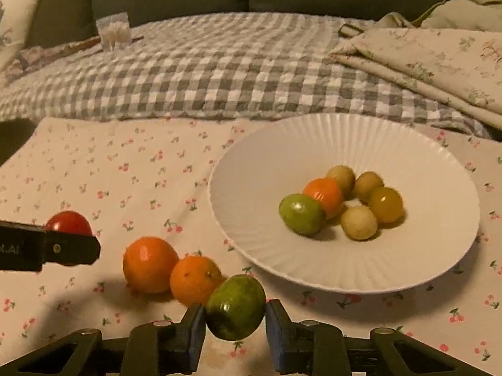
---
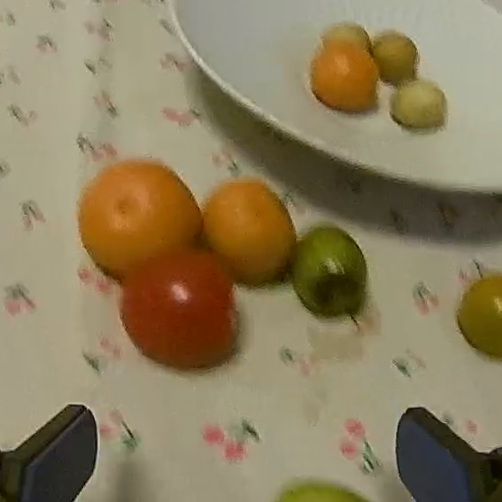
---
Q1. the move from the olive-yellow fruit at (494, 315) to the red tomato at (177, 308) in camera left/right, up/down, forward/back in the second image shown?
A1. left 0.114 m, up 0.006 m and back 0.032 m

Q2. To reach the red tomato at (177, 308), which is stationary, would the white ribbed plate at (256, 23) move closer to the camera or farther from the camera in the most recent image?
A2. closer

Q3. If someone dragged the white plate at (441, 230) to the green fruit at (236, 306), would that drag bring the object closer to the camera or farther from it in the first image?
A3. closer

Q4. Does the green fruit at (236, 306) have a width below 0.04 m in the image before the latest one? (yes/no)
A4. yes

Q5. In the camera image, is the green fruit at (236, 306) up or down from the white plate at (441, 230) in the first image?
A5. down

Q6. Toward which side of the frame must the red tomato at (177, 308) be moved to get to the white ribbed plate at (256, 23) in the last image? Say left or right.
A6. right

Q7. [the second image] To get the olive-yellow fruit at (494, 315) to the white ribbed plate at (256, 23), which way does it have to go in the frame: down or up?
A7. up

